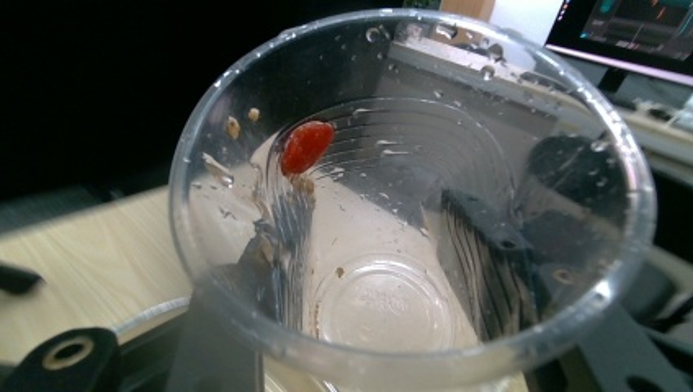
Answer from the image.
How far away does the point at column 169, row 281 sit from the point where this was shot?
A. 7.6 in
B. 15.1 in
B. 15.1 in
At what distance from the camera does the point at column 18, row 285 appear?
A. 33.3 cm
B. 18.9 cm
A. 33.3 cm
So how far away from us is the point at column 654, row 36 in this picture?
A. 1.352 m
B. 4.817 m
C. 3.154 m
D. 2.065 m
A. 1.352 m
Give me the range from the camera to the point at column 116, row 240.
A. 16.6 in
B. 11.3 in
A. 16.6 in
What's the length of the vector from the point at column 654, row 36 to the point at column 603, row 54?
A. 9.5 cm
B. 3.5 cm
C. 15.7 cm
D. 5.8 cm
C. 15.7 cm
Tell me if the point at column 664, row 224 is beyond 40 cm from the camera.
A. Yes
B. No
A. Yes
